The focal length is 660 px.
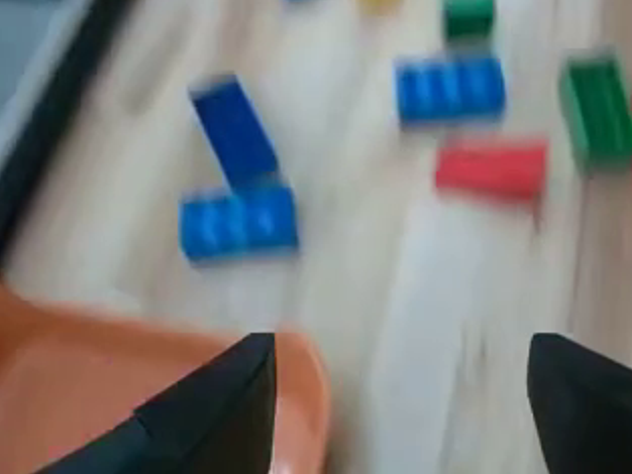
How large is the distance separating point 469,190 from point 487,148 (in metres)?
0.027

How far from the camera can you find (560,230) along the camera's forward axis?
1.189 ft

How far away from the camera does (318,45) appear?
442 millimetres

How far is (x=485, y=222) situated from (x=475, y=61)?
102mm

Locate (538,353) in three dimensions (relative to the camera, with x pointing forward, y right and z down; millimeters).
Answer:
(99, 34, 18)

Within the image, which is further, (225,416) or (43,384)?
(43,384)

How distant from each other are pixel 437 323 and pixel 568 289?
2.90 inches

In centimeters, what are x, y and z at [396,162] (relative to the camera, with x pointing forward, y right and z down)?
(39.5, 4.9, -4.5)

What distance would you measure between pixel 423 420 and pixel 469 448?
0.086 ft

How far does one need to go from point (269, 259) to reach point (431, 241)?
0.093 meters

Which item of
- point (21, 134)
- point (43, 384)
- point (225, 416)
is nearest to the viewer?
point (225, 416)

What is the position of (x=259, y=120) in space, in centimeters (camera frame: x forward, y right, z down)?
(42.0, -3.6, -7.4)

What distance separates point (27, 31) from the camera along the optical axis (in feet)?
5.574

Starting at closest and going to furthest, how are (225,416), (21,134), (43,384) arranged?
(225,416) < (43,384) < (21,134)

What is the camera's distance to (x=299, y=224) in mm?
384

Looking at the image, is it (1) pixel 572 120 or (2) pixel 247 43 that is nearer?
(1) pixel 572 120

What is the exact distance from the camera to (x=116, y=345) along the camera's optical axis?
0.342 m

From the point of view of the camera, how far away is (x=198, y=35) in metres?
0.458

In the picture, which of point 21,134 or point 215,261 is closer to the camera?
point 215,261

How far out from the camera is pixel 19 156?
41.2 cm

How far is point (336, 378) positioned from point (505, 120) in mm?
189

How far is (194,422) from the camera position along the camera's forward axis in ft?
0.238

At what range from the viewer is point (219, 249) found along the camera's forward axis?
14.46 inches
